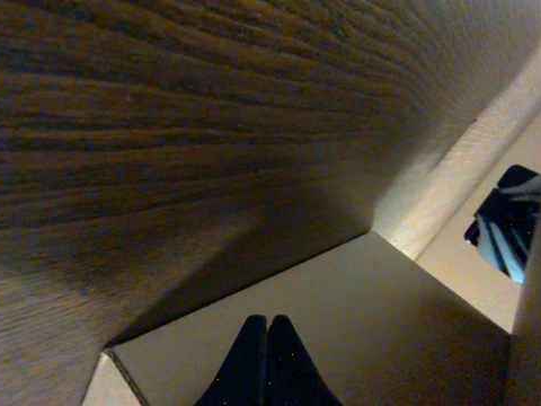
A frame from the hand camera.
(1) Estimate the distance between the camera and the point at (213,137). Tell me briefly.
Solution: About 7.5 cm.
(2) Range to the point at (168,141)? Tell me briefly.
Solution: Roughly 6.7 cm.
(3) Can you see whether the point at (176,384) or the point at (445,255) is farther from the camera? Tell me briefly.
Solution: Farther: the point at (445,255)
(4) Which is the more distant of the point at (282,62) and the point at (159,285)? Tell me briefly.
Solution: The point at (159,285), by depth.
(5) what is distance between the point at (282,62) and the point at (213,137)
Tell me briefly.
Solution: Somewhere around 2.1 cm.
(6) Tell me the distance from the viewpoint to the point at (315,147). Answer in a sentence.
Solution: Its depth is about 11.0 cm.
